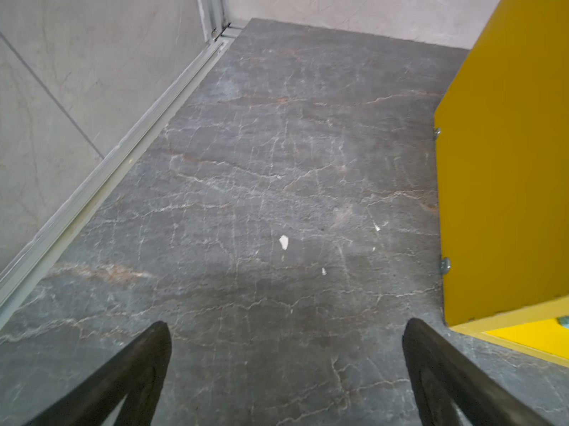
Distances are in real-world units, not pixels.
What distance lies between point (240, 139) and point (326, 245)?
5.01 inches

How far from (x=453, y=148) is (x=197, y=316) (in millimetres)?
220

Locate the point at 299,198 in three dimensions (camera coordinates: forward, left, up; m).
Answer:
(0.195, -0.013, 0.011)

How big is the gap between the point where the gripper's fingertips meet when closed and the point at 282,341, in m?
0.055

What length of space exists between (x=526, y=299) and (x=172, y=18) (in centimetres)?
44.0

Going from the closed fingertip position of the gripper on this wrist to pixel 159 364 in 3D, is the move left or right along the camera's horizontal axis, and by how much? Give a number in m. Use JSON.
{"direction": "left", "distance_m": 0.048}

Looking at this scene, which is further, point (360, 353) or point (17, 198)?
point (17, 198)

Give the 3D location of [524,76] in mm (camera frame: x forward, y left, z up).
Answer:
(124, -130, 69)

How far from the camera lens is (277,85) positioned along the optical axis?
0.271m

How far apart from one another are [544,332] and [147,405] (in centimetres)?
19.9

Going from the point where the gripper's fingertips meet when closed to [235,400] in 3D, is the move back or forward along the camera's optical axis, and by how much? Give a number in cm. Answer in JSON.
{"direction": "forward", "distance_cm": 3.6}

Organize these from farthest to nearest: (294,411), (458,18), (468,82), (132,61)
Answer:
(458,18)
(132,61)
(468,82)
(294,411)

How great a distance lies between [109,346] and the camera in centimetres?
14.5

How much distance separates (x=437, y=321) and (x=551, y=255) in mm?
78

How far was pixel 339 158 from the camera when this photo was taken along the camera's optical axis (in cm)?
21.6

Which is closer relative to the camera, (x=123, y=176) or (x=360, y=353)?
(x=360, y=353)

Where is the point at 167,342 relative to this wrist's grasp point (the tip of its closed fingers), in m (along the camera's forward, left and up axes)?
(0.004, 0.048, -0.002)

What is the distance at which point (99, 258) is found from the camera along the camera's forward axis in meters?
0.172

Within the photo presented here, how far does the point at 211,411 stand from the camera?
13.0cm

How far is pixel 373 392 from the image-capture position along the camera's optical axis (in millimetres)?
133

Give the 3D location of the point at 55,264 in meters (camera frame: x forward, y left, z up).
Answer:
(0.170, 0.159, -0.033)

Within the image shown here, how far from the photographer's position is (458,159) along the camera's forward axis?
0.175 m

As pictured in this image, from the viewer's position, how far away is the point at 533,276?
9.4 cm

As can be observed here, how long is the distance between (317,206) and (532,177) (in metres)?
0.122

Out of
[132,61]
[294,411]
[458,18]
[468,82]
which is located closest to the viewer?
[294,411]

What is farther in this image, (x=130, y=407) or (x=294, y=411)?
(x=294, y=411)

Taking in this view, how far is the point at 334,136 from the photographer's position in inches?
9.07
